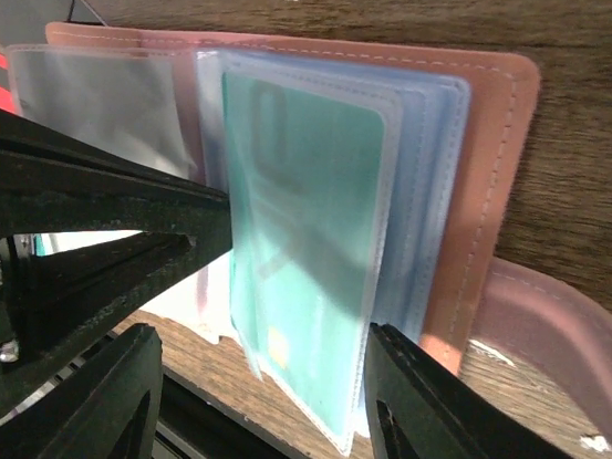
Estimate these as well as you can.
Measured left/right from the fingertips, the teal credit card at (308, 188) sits 1 cm to the right.
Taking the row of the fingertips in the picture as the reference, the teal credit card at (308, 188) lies above it.
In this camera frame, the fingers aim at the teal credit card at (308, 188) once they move up.
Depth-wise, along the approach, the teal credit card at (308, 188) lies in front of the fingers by 2 cm.
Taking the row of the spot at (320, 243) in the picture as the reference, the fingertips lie below it.
